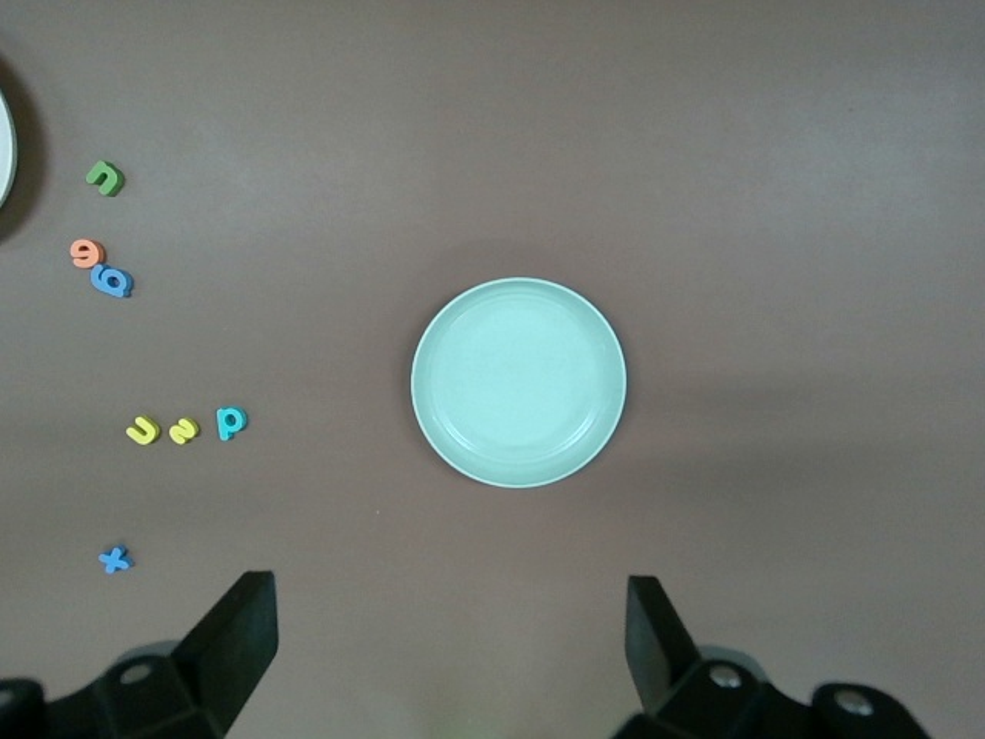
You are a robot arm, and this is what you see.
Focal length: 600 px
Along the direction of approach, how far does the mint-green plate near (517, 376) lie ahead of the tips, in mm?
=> 408 mm.
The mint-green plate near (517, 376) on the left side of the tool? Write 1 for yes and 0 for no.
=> 0
